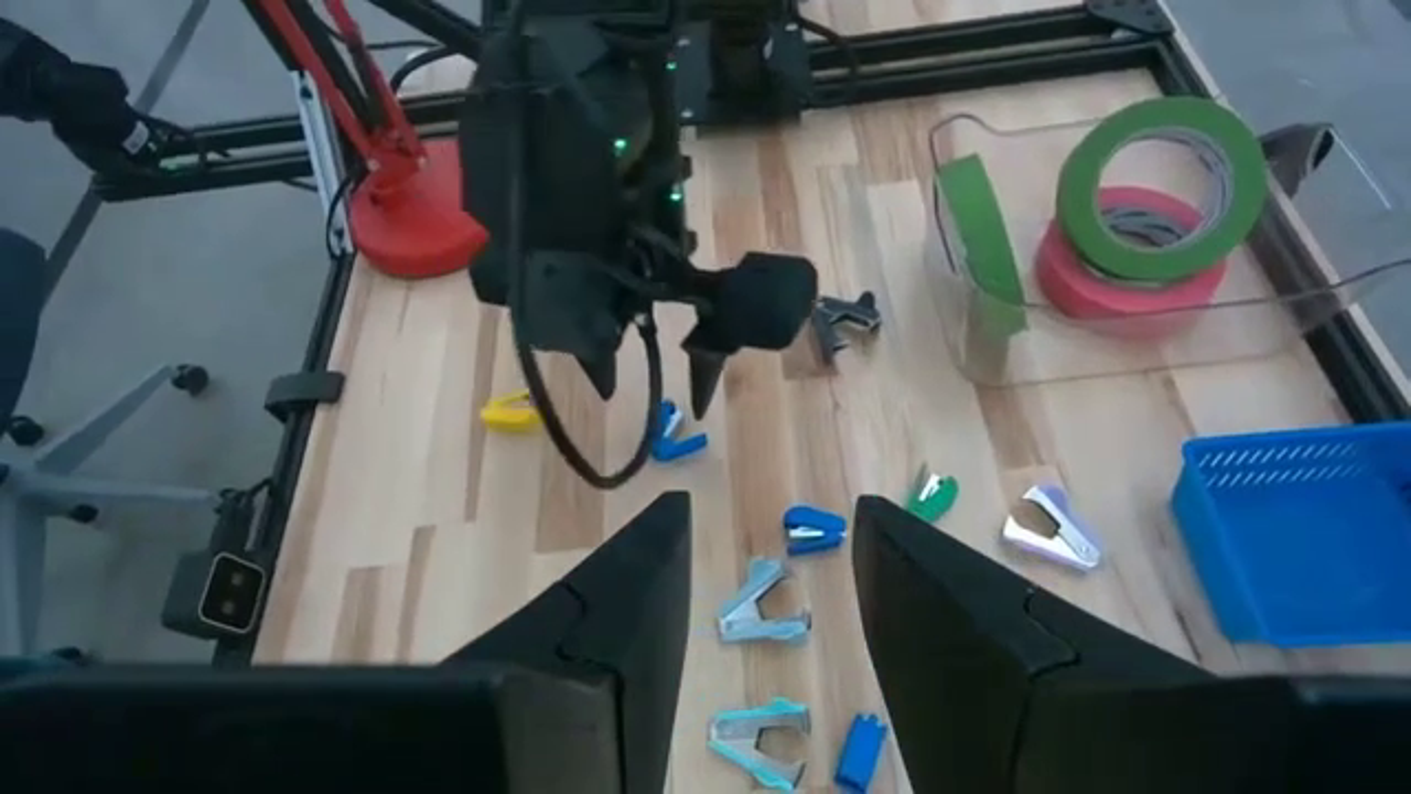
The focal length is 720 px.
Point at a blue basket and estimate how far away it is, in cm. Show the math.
Pixel: (1290, 499)
Edge pixels: (1289, 430), (1301, 644)
Apparent span = sqrt((1301 - 1289)**2 + (644 - 430)**2) = 214 px
True span ~ 11.9 cm
Distance from the camera = focal length * true span / apparent span = 720 * 11.9 / 214 = 40.0 cm
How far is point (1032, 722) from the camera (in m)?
0.057
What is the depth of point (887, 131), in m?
0.642
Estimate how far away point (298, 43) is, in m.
0.494
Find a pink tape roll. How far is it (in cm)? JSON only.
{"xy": [1085, 296], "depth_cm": 50.0}
